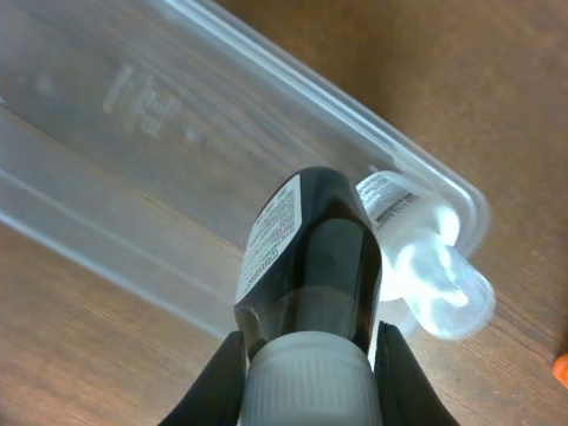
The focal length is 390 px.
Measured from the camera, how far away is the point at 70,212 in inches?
11.14

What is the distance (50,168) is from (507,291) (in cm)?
36.2

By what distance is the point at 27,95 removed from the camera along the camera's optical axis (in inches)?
10.31

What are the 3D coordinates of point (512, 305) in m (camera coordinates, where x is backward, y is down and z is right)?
(-0.310, 0.076, 0.188)

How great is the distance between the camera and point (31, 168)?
0.274 metres

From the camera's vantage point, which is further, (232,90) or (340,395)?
(232,90)

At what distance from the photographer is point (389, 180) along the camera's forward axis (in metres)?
0.239

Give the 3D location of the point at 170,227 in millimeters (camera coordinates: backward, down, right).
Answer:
(-287, 11, -84)

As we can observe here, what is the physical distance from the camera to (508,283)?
0.998ft

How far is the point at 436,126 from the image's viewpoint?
10.73 inches

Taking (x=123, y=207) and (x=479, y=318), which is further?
(x=123, y=207)

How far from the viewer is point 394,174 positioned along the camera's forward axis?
253 millimetres

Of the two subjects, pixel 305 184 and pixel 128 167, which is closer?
pixel 305 184

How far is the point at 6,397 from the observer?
322 millimetres

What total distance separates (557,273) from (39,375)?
431mm

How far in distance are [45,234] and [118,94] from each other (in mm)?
120

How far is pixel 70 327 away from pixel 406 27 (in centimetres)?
33.7

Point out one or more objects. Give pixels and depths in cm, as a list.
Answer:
- dark bottle (310, 266): 10.1 cm
